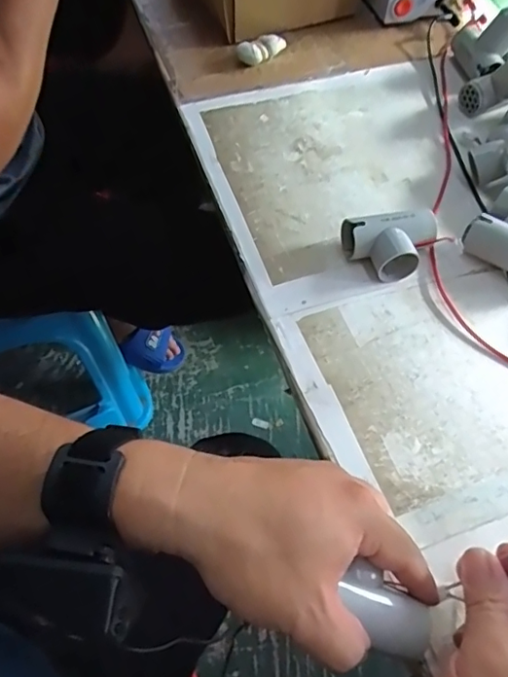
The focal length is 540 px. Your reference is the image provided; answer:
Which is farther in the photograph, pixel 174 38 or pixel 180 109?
pixel 174 38

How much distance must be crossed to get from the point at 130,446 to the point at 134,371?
855 millimetres

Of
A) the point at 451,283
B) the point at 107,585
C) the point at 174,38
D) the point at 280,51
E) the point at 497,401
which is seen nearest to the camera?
the point at 107,585

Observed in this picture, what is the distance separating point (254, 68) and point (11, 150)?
0.281 m

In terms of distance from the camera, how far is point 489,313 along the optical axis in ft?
1.446

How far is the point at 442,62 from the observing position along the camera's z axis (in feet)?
2.085

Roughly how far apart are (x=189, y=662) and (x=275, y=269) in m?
0.345

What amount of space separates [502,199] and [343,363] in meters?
0.214

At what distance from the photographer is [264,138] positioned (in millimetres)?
553

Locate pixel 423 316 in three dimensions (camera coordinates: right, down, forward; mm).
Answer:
(137, -18, 438)

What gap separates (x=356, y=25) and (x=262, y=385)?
0.771m

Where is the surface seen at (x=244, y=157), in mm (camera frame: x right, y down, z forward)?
(-9, -180, 537)

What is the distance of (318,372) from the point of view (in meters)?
0.406

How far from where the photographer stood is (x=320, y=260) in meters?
0.469

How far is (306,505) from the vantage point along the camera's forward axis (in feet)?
0.826

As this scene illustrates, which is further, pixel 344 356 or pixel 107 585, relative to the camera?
pixel 344 356

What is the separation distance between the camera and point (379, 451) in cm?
37.5

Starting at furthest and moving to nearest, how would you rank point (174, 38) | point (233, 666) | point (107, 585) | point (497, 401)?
point (233, 666)
point (174, 38)
point (497, 401)
point (107, 585)

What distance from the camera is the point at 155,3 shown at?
69.7cm

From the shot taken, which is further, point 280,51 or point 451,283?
point 280,51

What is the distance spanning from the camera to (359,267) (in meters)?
0.464

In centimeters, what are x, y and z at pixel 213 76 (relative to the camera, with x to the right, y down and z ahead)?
(-4.5, -29.4, 60.8)

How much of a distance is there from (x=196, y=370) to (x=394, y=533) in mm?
1024
